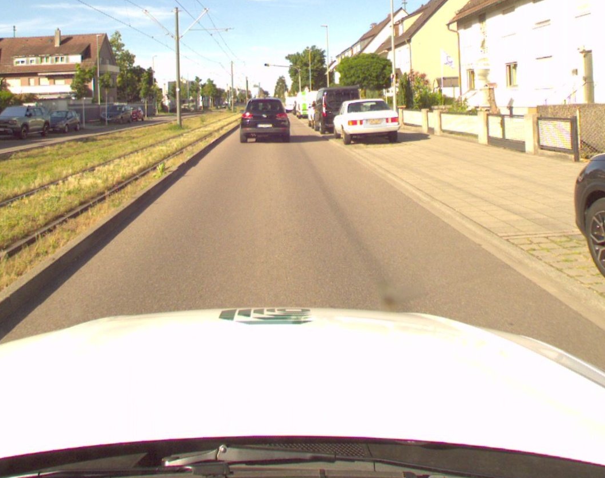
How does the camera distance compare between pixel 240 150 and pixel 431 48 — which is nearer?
pixel 240 150

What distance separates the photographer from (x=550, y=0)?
22889 millimetres

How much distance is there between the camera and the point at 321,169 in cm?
1208

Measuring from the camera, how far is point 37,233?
663 cm

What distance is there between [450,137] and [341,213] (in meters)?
11.9

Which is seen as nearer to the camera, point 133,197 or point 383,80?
point 133,197

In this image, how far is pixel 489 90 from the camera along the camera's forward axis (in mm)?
26464

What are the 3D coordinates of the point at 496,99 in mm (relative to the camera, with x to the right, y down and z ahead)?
(10239, -7303, 29523)

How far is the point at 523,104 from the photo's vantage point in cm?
2654

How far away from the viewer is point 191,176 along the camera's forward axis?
11.2 metres

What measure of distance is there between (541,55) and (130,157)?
61.2 ft

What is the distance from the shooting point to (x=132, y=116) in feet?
163

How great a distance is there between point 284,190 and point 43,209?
3.74m

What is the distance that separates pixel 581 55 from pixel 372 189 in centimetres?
1654

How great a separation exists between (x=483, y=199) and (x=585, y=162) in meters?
3.05

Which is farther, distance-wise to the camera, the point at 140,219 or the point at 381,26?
the point at 381,26

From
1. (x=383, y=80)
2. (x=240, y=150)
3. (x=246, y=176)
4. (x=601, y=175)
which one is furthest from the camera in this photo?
(x=383, y=80)

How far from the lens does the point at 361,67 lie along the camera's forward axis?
38.0 meters

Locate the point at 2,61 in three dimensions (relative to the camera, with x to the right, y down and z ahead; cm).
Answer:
(-4134, -2343, 7040)

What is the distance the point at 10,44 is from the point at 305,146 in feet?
236

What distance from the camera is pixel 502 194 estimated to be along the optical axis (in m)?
8.53

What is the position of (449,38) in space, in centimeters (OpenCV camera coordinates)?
(1205, -1609, 4420)

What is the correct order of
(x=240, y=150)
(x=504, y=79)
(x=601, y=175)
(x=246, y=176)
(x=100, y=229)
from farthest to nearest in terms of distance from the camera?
(x=504, y=79)
(x=240, y=150)
(x=246, y=176)
(x=100, y=229)
(x=601, y=175)
